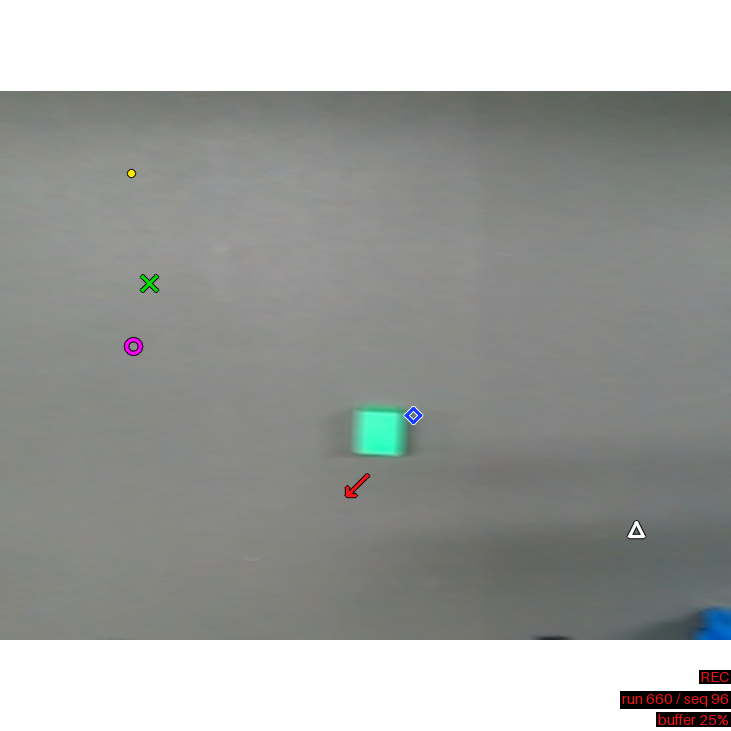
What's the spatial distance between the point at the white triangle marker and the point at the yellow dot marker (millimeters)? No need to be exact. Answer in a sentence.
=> From the point at the white triangle marker to the point at the yellow dot marker it is 517 mm.
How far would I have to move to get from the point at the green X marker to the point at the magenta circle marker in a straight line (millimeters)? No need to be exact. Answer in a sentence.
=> The Euclidean distance from the point at the green X marker to the point at the magenta circle marker measures 55 mm.
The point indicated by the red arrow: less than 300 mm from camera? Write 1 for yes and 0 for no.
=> 0
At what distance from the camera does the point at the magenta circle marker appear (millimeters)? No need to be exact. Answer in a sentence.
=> The point at the magenta circle marker lies at roughly 579 mm from the camera.
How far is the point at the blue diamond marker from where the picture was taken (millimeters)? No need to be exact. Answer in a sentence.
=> The distance between the lens and the point at the blue diamond marker is 579 mm.
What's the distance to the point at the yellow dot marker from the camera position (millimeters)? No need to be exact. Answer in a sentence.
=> From the viewpoint of this photo, the point at the yellow dot marker is 568 mm away.
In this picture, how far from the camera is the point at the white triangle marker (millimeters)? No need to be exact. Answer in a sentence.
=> The z-distance from the camera to the point at the white triangle marker is 581 mm.
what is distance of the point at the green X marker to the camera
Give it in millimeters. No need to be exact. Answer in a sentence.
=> The point at the green X marker lies at roughly 575 mm from the camera.
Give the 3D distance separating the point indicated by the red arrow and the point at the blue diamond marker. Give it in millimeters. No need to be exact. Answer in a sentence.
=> Going straight from the point indicated by the red arrow to the point at the blue diamond marker covers 89 mm.
